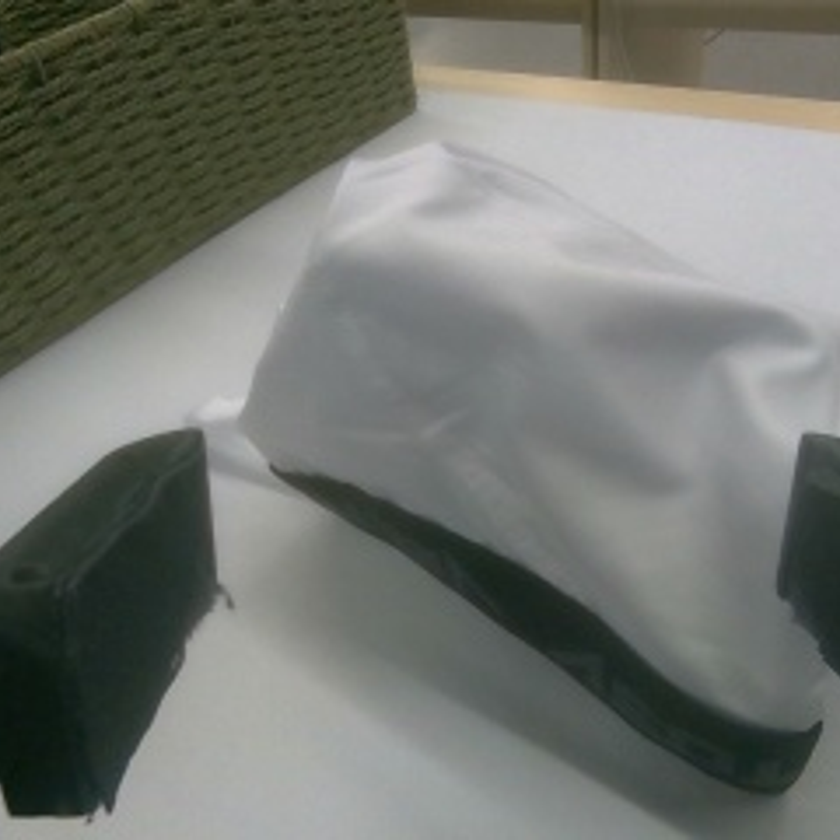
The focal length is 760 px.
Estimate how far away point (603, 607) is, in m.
0.165
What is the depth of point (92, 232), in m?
0.375
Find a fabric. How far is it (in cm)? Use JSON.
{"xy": [554, 393], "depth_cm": 15.4}
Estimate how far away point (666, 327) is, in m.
0.149
